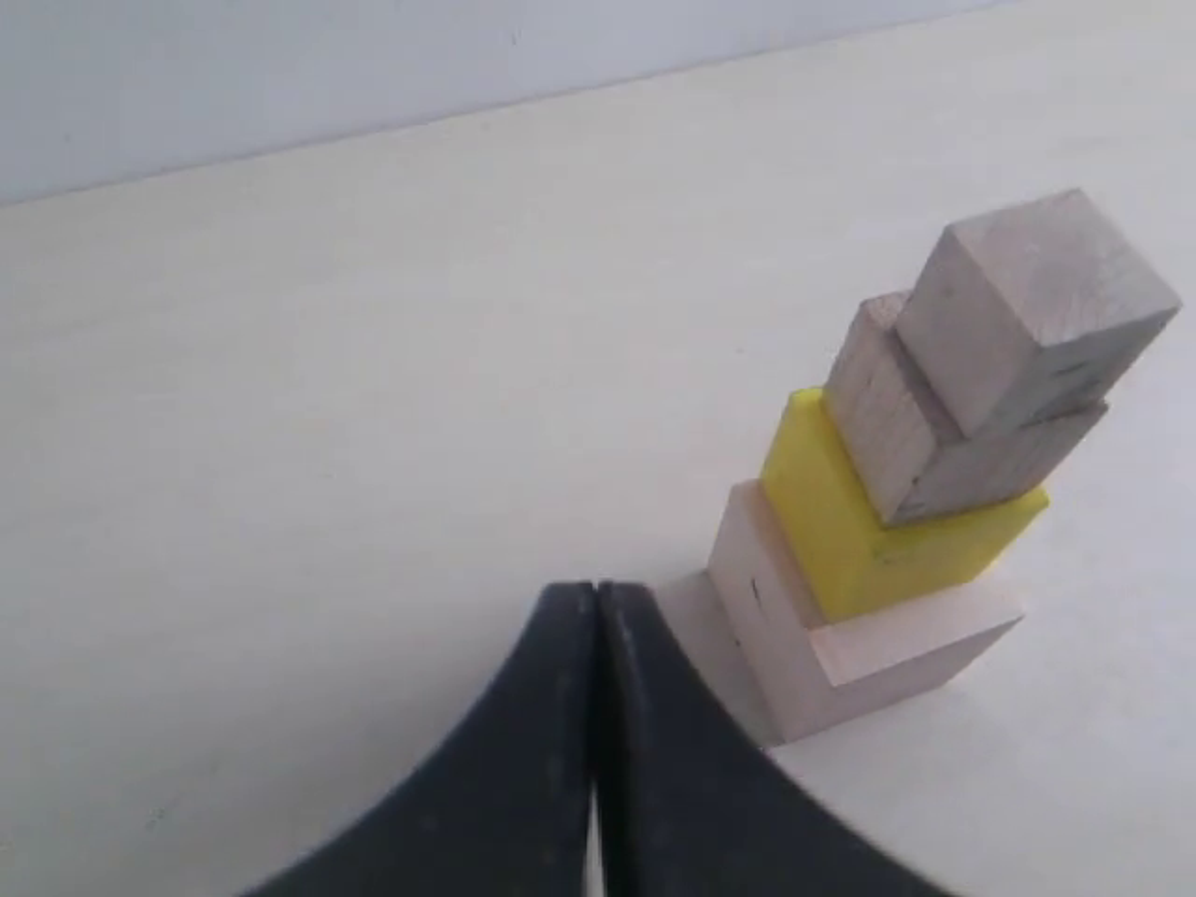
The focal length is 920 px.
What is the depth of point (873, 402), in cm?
25.9
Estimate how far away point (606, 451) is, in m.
0.451
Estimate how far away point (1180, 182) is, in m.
0.566
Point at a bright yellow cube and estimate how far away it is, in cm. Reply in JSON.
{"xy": [862, 569], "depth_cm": 28.7}
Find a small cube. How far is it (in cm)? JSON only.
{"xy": [1032, 309], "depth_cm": 20.9}
